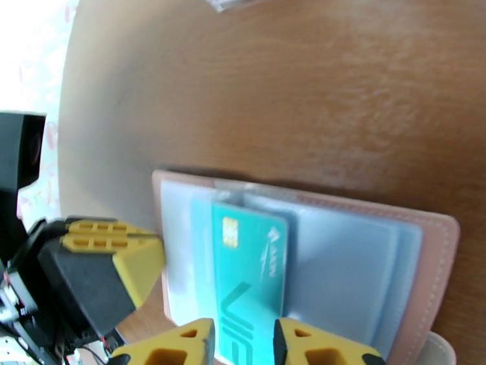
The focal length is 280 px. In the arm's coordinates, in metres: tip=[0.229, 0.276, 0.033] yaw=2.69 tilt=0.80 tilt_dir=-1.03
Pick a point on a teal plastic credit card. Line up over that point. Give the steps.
Teal plastic credit card: pixel (250, 275)
Going straight down, the gripper lands at: (291, 300)
Offset right in the picture ≈ -0.020 m
Offset up in the picture ≈ 0.008 m
Picture right, in the arm's axes = (cos(yaw), sin(yaw)) = (cos(2.69), sin(2.69)) = (-0.900, 0.436)
Picture up, in the arm's axes = (-sin(yaw), cos(yaw)) = (-0.436, -0.900)
Move = offset right · picture right + offset up · picture up = -0.020 · (-0.900, 0.436) + 0.008 · (-0.436, -0.900) = (0.015, -0.016) m
Target = tip + move = (0.229, 0.276) + (0.015, -0.016) = (0.244, 0.260) m
Distance to move = √(0.015² + (-0.016)²) = 0.022 m
Already lined up (within 0.02 m)? 0.022 ≥ 0.02, so no
